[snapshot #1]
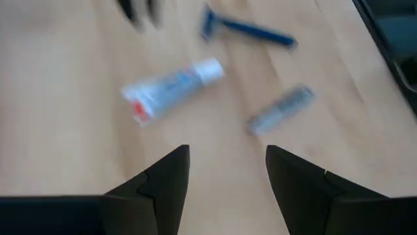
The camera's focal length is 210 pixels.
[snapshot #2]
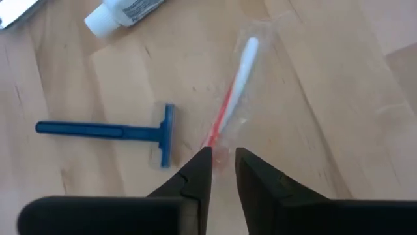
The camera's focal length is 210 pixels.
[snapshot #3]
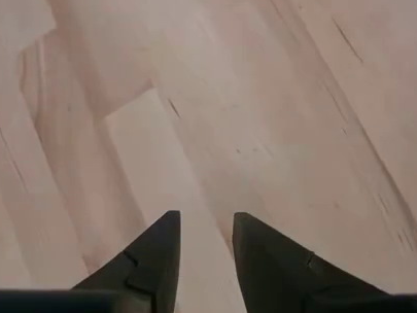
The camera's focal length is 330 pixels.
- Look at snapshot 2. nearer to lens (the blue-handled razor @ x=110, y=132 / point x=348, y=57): point x=348, y=57
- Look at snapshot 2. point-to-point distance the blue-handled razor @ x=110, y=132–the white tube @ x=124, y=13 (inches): 3.2
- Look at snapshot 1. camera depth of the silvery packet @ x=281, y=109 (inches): 9.0
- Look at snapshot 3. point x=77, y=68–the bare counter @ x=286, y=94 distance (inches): 5.5
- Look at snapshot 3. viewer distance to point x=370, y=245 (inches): 6.9
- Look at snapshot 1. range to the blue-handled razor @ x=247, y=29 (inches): 10.0
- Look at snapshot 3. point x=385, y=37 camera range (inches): 7.1
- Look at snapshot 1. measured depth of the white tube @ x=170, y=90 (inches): 8.2
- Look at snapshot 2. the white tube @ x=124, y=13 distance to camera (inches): 5.6
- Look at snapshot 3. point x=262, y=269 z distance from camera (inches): 3.1
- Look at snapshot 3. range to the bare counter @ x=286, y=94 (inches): 7.5
